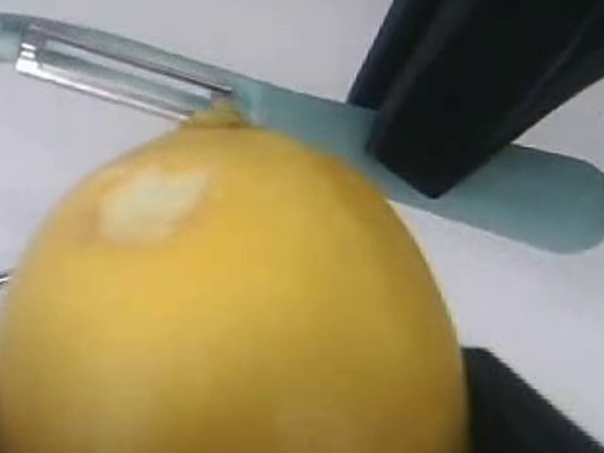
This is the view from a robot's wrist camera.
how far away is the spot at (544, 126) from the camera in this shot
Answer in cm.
The spot at (544, 126) sits about 60.5 cm away.

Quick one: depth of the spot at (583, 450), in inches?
The camera is 3.7 in from the spot at (583, 450).

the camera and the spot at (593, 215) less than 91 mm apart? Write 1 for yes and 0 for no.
0

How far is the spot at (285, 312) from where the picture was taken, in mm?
91 mm from the camera.

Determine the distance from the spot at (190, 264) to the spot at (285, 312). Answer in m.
Around 0.010 m, point to point.

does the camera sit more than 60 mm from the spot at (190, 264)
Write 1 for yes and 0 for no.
1

